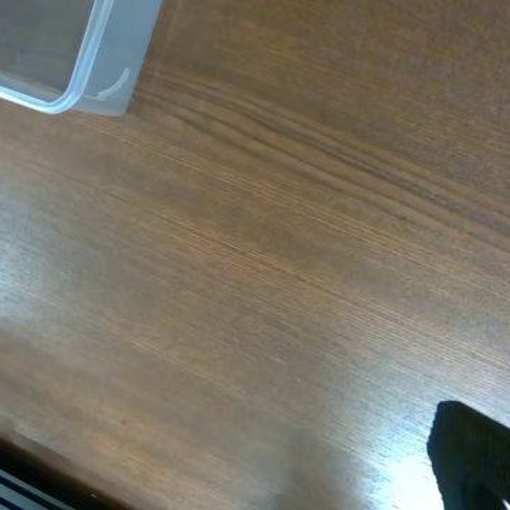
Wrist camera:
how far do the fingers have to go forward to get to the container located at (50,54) 12.3 inches
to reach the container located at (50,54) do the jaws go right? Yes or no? no
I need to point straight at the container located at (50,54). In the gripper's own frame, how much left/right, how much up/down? left: 4.8 inches / up: 2.5 inches
